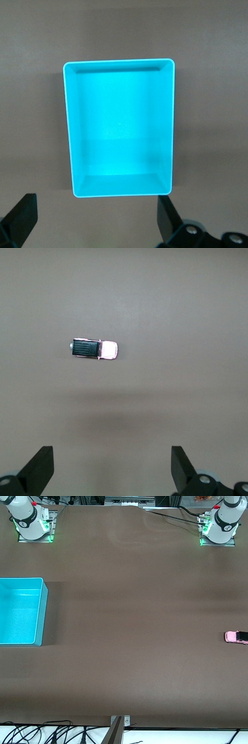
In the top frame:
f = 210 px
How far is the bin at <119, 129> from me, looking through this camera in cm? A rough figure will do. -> The depth is 57 centimetres.
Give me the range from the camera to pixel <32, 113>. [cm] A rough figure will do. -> 55 centimetres.
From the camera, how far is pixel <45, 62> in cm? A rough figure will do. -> 53 centimetres from the camera.
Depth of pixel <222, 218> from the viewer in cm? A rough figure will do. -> Approximately 63 centimetres.
